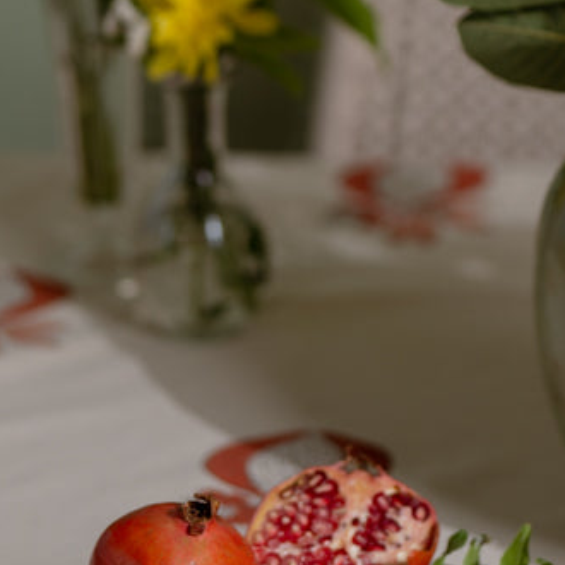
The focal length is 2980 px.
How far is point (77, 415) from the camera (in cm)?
150.0
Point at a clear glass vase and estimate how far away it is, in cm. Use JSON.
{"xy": [91, 129], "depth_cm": 170.7}
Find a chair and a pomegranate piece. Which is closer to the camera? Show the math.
Chair: at (422, 33), depth ≈ 211.8 cm
Pomegranate piece: at (344, 536), depth ≈ 127.6 cm
Depths: 127.6 < 211.8
Answer: pomegranate piece
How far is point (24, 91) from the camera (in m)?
2.67
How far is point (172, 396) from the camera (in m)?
1.52
